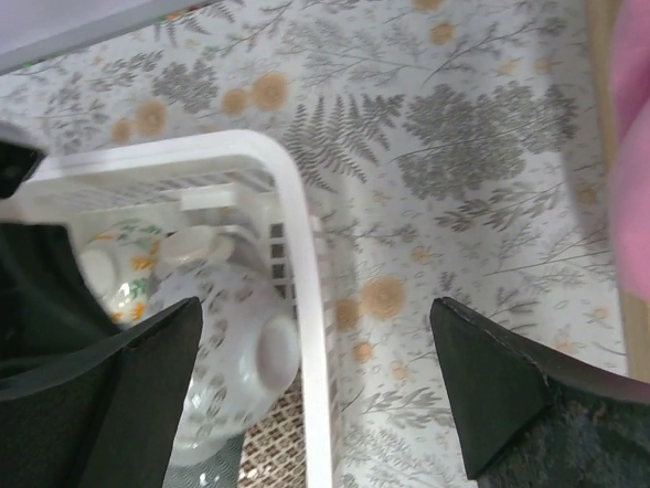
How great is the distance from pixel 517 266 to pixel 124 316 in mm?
381

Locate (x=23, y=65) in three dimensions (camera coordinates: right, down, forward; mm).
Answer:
(-397, -235, 558)

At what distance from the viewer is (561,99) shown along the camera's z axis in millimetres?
370

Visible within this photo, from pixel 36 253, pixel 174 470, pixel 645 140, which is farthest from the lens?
pixel 174 470

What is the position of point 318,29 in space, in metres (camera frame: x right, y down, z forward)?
(-0.007, -0.218, 0.438)

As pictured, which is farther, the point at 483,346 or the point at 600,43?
the point at 600,43

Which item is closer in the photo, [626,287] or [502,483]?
[502,483]

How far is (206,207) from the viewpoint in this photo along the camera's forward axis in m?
0.397

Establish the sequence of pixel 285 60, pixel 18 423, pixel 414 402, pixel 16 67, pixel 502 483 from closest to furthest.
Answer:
pixel 18 423, pixel 502 483, pixel 414 402, pixel 285 60, pixel 16 67

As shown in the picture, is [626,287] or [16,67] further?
[16,67]

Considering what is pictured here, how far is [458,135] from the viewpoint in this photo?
0.393 meters

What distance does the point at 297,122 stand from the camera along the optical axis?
17.33 inches

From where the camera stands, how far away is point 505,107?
0.383 metres

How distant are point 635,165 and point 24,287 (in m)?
0.332

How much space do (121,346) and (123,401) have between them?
1.5 cm

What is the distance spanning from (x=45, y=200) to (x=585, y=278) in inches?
19.42

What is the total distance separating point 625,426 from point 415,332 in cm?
34.6

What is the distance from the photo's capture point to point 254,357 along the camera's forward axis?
24.7 centimetres

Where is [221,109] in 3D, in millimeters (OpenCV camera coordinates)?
(-113, -145, 467)

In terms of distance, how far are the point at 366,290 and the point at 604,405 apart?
1.146 ft

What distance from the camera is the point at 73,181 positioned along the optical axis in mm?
352

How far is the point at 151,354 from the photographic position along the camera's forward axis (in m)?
0.107

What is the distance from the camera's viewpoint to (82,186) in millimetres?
364
